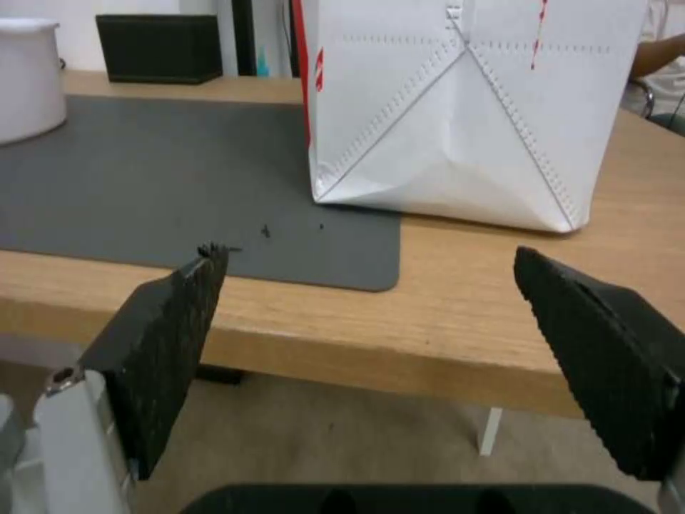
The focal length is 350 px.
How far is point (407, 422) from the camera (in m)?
1.19
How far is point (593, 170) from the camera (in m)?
0.24
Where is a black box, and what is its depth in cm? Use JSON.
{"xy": [160, 48], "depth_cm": 68.7}
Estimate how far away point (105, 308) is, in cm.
20.4
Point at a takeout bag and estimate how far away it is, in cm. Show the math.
Location: (469, 109)
Opposite edges: (307, 116), (614, 116)
Apparent size = 614 - 307 = 307 px
Physical size ~ 21.7 cm
Depth = focal length * physical size / apparent size = 350 * 21.7 / 307 = 24.7 cm
